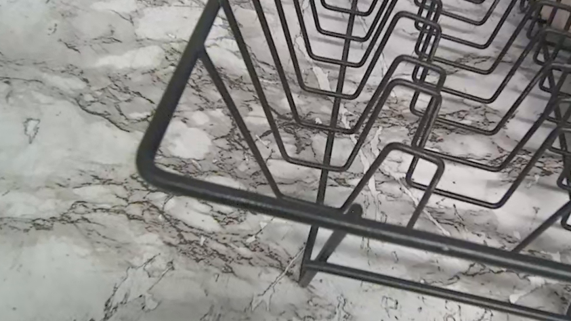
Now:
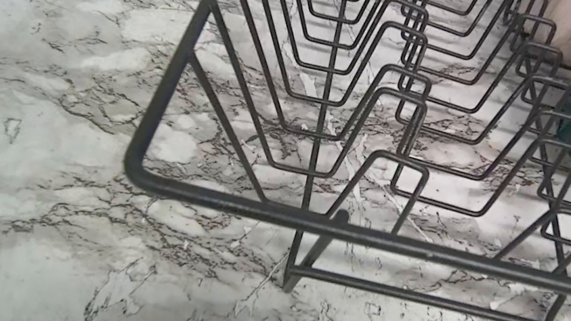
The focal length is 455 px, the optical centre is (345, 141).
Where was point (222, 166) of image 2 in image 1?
[237, 161]
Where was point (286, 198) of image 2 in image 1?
[301, 193]
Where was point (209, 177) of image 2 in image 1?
[224, 172]
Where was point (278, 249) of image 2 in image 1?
[293, 244]
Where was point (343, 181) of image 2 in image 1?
[358, 174]
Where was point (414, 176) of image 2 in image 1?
[430, 168]
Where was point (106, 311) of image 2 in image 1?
[125, 307]
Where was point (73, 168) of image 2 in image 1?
[91, 166]
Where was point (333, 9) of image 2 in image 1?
[345, 1]
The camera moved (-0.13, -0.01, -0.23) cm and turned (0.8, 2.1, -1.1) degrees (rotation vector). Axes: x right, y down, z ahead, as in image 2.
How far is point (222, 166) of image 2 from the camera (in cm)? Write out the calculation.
Match in image 1: (237, 161)
Lens distortion: small
Corrected for the turn = (237, 161) rotated by (-0.8, -2.1, 1.1) degrees = (219, 165)
Parallax in x = 219 - 222 = -3 px, too small to triangulate
Depth ≈ 26.4 cm
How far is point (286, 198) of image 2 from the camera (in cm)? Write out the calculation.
Match in image 1: (301, 193)
Lens distortion: small
Corrected for the turn = (301, 193) rotated by (-0.8, -2.1, 1.1) degrees = (283, 199)
Parallax in x = 283 - 286 = -3 px, too small to triangulate
Depth ≈ 26.3 cm
